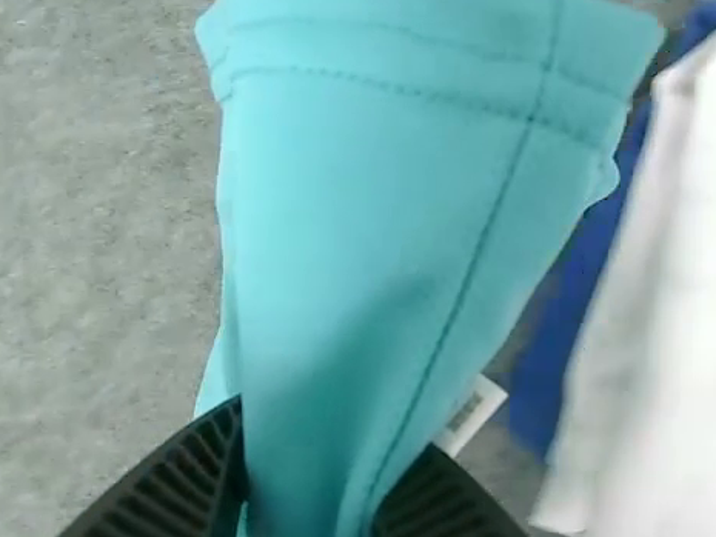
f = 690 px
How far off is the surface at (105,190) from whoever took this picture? About 12.1 inches
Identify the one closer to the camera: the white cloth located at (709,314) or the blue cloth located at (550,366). The white cloth
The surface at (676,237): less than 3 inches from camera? No
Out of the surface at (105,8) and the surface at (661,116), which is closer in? The surface at (661,116)
